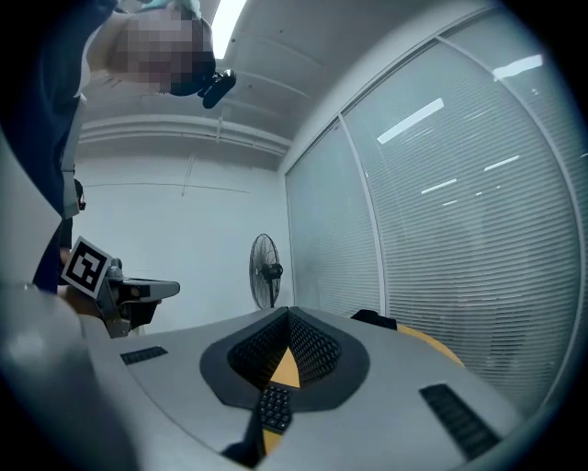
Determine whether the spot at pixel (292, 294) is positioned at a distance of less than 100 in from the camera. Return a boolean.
true
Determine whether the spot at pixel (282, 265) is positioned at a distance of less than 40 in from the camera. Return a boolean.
false
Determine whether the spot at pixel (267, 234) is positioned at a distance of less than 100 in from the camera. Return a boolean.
true
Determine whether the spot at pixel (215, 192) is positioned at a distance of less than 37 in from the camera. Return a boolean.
false
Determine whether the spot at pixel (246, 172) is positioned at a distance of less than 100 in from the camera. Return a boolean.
true
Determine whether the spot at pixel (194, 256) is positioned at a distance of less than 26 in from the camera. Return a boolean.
false
